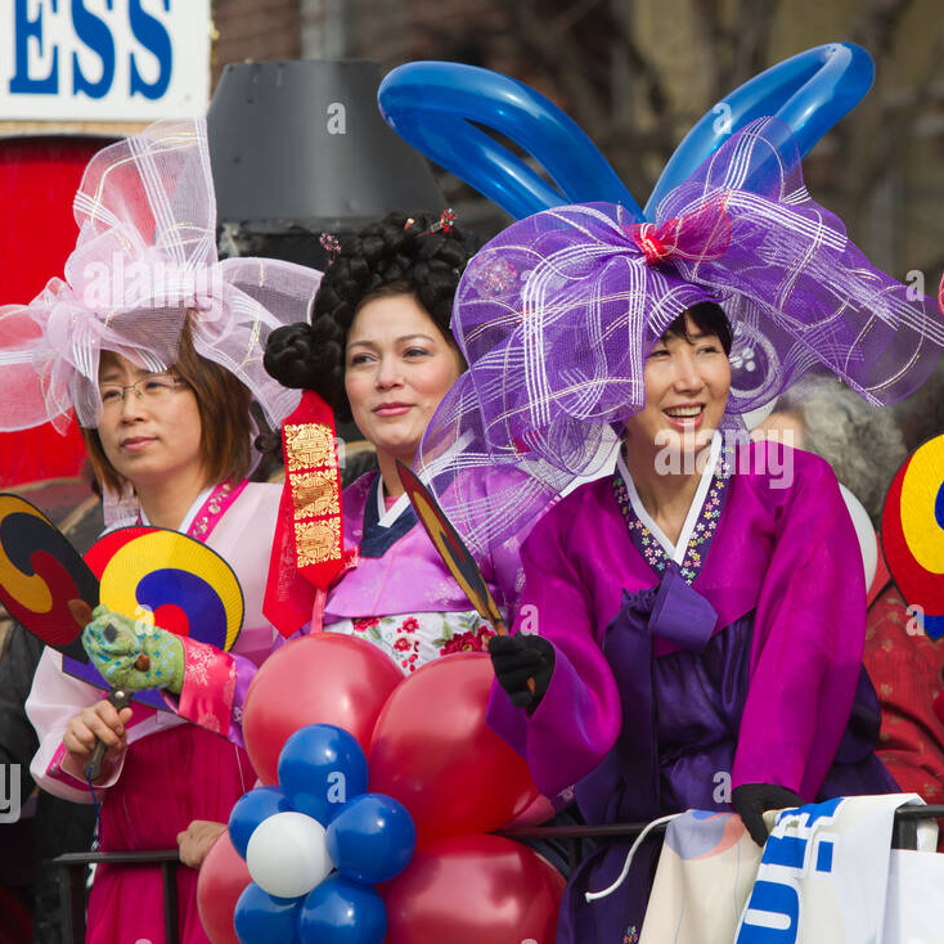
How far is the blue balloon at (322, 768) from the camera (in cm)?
341.8
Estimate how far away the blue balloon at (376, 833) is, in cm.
336.3
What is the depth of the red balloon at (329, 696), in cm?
355.3
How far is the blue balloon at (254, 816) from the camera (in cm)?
345.3
